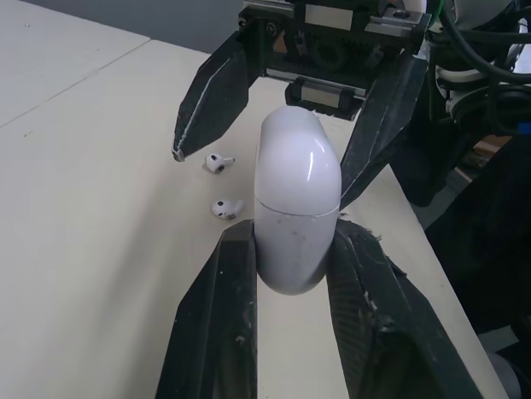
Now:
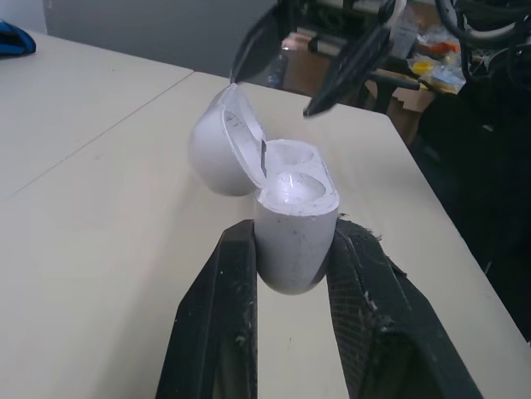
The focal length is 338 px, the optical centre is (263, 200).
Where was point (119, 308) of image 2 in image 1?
[41, 308]
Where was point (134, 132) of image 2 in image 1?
[77, 104]
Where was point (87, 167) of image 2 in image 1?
[16, 143]
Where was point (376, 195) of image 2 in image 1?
hidden
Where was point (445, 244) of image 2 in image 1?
[404, 231]
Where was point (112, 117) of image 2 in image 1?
[52, 86]
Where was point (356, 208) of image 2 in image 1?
hidden
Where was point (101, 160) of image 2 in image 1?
[34, 135]
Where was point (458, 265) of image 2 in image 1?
[416, 252]
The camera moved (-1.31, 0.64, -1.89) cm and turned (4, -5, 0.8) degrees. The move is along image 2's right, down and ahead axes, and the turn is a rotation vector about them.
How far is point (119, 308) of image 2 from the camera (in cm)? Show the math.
Match in image 1: (41, 308)
Lens distortion: small
With the camera's turn undone = (41, 308) rotated by (-4, 5, -0.8) degrees = (78, 331)
Shift in x = 78 - 119 = -41 px
Pixels from centre = 78 - 263 = -185 px
Depth = (focal length × move right - pixels from centre × move ahead) / shift = (338 × (-1.31) - (-185) × (-1.89)) / (-41) = (-442.78 - 349.65) / (-41) = -792.43 / (-41) = 19.3 cm
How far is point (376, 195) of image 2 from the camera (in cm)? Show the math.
Match in image 1: hidden, so can't triangulate
Estimated depth ≈ 36.7 cm
